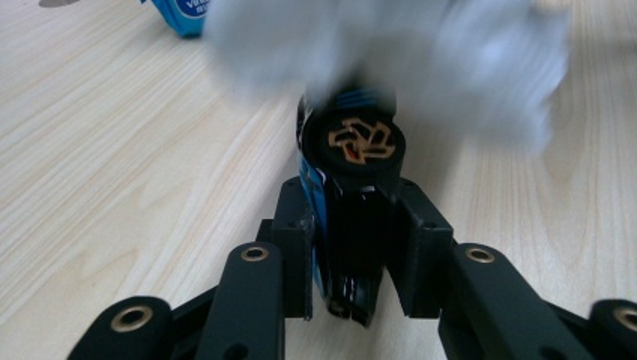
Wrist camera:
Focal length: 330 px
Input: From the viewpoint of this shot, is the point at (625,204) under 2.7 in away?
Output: No.
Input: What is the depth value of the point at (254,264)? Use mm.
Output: Approx. 65 mm.
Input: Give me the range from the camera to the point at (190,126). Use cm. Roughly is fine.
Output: Approx. 19 cm.
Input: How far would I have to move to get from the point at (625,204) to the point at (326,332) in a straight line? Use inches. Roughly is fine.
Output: Approx. 5 in.
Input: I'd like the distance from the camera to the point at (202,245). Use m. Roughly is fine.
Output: Approx. 0.14 m.
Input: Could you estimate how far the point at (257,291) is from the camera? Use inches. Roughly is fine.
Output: Approx. 2 in.
